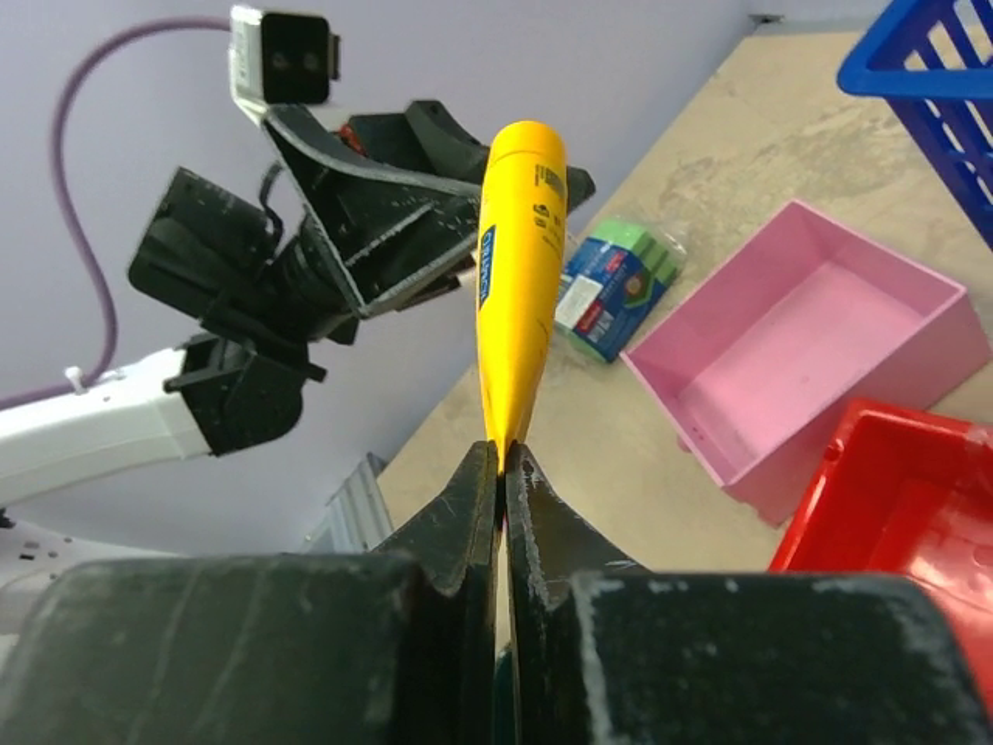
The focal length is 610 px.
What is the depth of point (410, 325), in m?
0.761
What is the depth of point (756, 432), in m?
0.437
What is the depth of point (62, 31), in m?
0.516
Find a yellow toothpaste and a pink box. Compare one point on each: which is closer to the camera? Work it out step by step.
Yellow toothpaste: pixel (522, 213), depth ≈ 18.1 cm
Pink box: pixel (815, 318), depth ≈ 45.0 cm
Compare the depths: 18.1 < 45.0
Closer to the camera: yellow toothpaste
